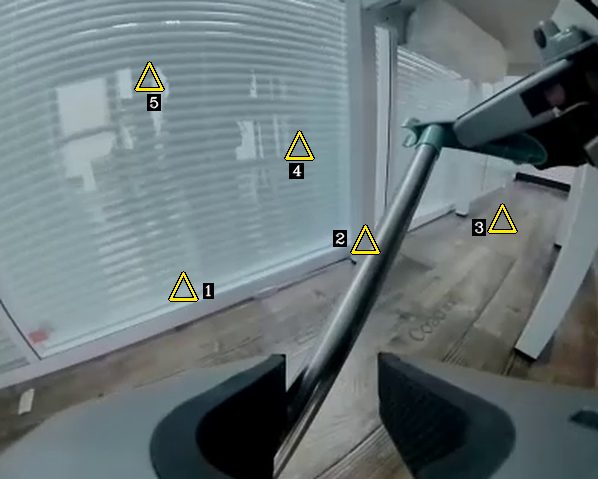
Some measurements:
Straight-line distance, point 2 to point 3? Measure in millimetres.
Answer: 965 millimetres
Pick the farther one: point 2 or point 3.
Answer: Point 3
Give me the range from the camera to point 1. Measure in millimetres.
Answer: 551 millimetres
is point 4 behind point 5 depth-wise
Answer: Yep
